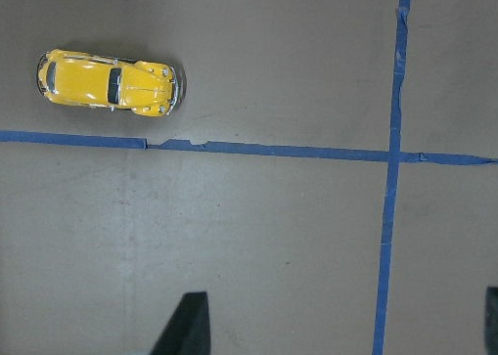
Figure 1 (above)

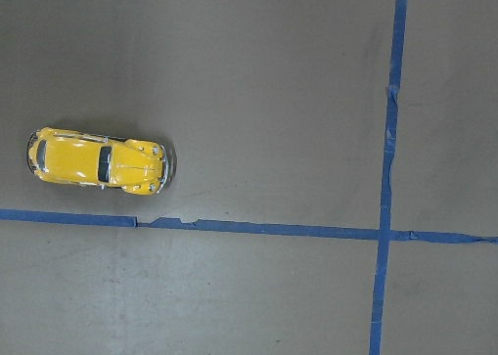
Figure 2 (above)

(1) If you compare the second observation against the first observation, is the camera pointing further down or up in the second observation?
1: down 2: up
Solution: 2
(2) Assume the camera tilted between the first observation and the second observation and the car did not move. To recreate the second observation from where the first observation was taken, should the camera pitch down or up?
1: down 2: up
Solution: 2
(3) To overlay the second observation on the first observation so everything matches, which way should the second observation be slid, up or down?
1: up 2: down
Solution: 1
